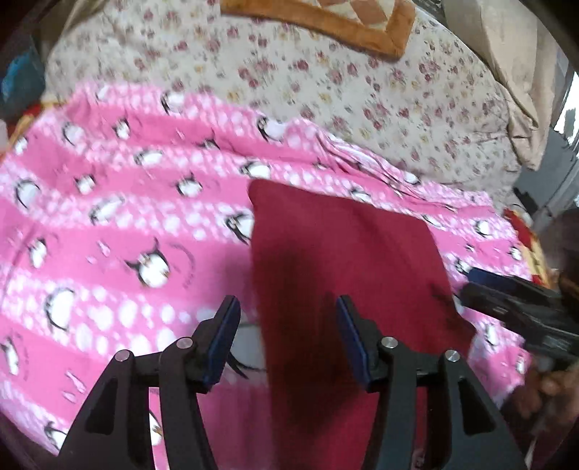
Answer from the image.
Question: Where in the image can you see a pink penguin-print blanket?
Answer: (109, 231)

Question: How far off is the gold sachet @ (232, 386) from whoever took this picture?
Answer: No gold sachet in this image

